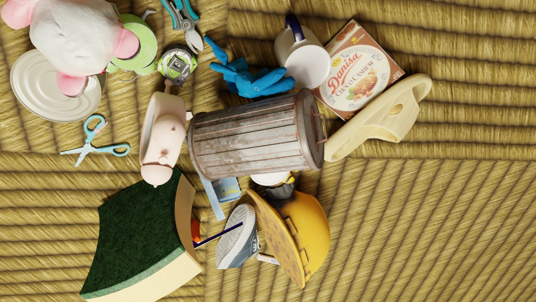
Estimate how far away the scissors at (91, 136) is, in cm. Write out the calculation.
Edge pixels: (107, 122), (76, 161)
Real size across the view ≈ 9.6 cm
Size in the image = sqrt((107 - 76)^2 + (161 - 122)^2) = 50 px
Focal length ≈ 380 px
Distance from the camera = focal length * real size / size in the image = 380 * 9.6 / 50 = 73.0 cm
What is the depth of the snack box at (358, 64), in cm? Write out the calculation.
Edge pixels: (320, 102), (379, 45)
Real size across the view ≈ 15.3 cm
Size in the image = sqrt((379 - 320)^2 + (102 - 45)^2) = 82 px
Distance from the camera = focal length * real size / size in the image = 380 * 15.3 / 82 = 70.9 cm
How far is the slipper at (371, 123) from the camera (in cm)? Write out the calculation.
Edge pixels: (326, 160), (430, 77)
Real size across the view ≈ 26.2 cm
Size in the image = sqrt((430 - 326)^2 + (160 - 77)^2) = 133 px
Distance from the camera = focal length * real size / size in the image = 380 * 26.2 / 133 = 74.9 cm
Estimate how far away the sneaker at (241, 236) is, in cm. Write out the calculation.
Edge pixels: (239, 204), (239, 267)
Real size across the view ≈ 14.9 cm
Size in the image = 267 - 204 = 63 px
Distance from the camera = focal length * real size / size in the image = 380 * 14.9 / 63 = 89.9 cm
